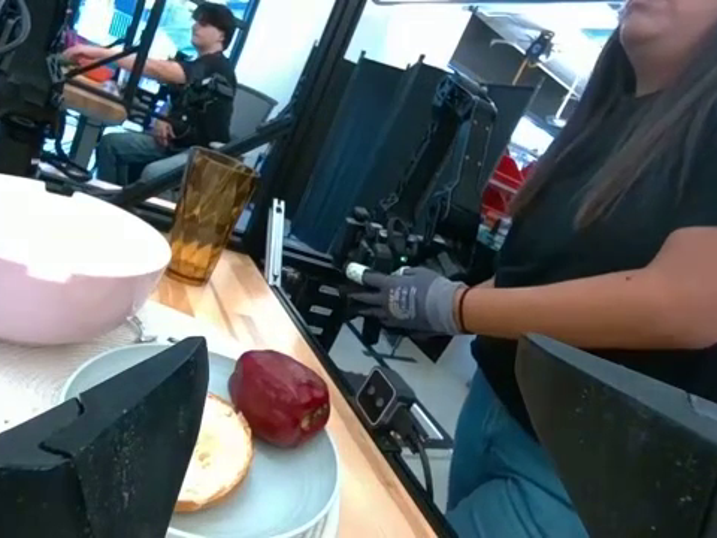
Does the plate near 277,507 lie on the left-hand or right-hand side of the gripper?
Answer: left
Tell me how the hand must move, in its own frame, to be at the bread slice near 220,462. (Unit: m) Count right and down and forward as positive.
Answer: -0.073, 0.159, 0.148
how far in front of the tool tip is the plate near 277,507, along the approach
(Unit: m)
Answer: 0.150
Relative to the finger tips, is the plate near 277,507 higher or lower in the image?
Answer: Lower
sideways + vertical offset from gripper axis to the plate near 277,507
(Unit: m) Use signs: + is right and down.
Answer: -0.039, 0.198
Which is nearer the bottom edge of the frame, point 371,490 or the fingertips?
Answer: Point 371,490
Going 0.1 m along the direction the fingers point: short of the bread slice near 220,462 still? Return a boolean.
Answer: True
